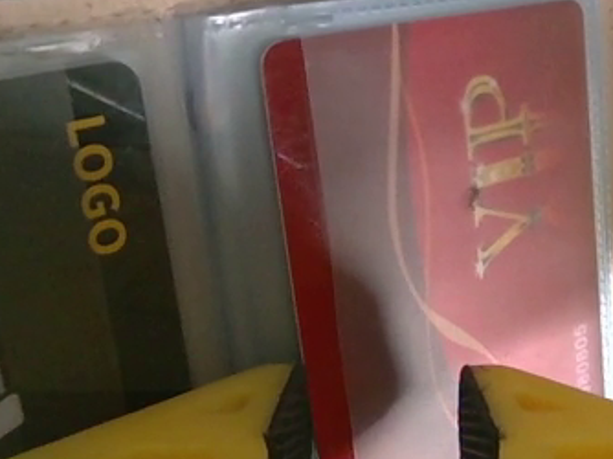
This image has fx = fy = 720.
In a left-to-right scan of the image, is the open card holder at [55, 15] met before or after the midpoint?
Before.
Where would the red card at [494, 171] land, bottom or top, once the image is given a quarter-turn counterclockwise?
Top.
